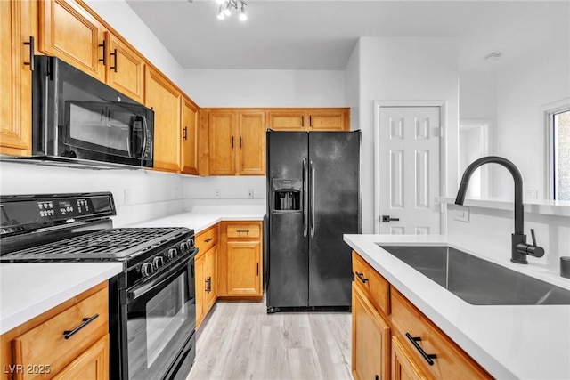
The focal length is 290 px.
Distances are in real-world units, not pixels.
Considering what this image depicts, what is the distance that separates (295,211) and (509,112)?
3173 mm

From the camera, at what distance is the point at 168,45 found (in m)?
3.07

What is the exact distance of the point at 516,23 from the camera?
107 inches

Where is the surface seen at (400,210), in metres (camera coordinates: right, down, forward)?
(1.14, 0.20, 2.91)

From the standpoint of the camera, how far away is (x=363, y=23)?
8.71ft

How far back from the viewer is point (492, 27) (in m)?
2.76

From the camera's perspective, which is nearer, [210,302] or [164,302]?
[164,302]

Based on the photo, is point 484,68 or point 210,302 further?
point 484,68

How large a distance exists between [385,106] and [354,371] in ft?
7.58

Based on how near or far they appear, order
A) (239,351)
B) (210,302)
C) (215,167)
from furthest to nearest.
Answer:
(215,167)
(210,302)
(239,351)

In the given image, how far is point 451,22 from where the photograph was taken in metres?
2.66

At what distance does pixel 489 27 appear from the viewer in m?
2.76

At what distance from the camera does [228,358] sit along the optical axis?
209 centimetres

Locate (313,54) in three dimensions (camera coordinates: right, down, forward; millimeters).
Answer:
(310, -1497, 3260)

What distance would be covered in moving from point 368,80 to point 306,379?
8.54ft

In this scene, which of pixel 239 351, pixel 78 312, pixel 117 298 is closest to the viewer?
pixel 78 312

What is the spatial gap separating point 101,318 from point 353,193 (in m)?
2.20

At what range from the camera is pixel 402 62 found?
2.92m

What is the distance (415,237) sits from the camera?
168cm

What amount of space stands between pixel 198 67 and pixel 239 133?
101 cm

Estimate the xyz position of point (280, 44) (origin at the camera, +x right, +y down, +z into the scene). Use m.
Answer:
(-0.04, -1.49, 3.03)

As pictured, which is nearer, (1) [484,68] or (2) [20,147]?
(2) [20,147]

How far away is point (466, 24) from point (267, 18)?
5.95 feet
